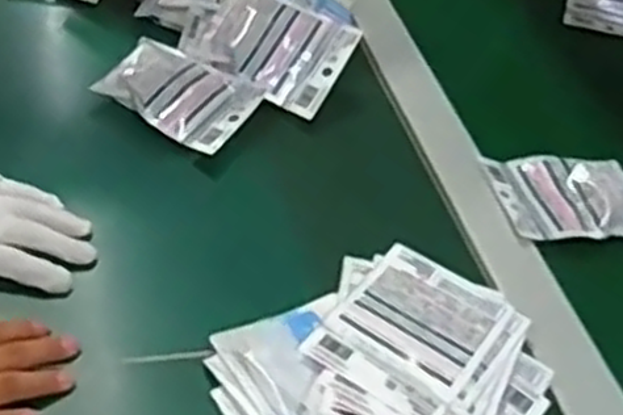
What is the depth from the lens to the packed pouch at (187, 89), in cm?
81.3
